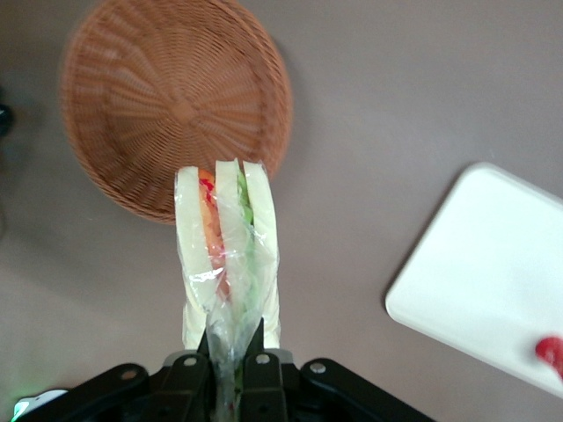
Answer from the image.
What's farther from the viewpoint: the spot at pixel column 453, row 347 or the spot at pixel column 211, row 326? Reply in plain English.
The spot at pixel column 453, row 347, it's more distant.
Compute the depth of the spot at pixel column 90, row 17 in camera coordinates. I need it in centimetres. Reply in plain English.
40.2 cm, roughly.
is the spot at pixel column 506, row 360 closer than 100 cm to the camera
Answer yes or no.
Yes.
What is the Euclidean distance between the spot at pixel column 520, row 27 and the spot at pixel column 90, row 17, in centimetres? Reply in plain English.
It comes to 53.0 cm.
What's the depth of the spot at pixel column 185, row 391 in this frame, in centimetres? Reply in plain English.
Approximately 9.2 cm.
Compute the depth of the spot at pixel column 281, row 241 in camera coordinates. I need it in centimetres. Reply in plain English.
It's 52.3 cm away.
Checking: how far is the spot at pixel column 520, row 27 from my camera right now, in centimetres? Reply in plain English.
Maybe 43.1 cm.
